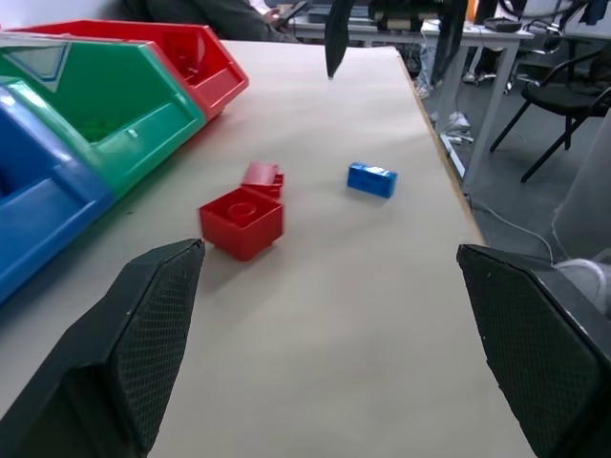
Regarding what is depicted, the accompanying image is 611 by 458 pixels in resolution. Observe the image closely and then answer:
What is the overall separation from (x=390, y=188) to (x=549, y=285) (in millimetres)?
187

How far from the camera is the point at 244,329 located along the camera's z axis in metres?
0.157

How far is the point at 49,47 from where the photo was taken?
268mm

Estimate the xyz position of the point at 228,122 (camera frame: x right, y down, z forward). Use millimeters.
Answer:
(-75, -105, 370)

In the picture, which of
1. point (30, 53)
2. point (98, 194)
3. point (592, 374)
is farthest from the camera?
point (30, 53)

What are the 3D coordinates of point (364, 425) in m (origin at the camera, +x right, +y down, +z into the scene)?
(0.020, 0.065, 0.124)

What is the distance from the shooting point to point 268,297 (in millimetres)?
174

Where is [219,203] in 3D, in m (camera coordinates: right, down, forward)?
(-0.046, -0.014, 0.205)

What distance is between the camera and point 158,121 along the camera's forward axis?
252 mm

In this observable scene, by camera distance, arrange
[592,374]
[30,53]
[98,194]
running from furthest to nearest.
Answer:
[30,53], [98,194], [592,374]

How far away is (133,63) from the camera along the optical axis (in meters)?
0.271

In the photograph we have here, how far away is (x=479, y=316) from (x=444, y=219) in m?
0.152

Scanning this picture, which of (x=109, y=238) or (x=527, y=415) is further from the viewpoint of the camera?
(x=109, y=238)

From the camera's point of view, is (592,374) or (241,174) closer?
(592,374)

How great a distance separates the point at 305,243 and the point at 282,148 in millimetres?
134

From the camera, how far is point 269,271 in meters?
0.190

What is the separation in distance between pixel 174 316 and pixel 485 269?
0.071 metres

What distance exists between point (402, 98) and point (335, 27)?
0.156 m

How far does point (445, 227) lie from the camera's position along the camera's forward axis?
0.227 meters

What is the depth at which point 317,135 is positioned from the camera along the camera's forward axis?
33.9 cm

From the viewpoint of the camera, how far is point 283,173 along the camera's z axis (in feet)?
0.928

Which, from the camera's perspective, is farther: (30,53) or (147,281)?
(30,53)
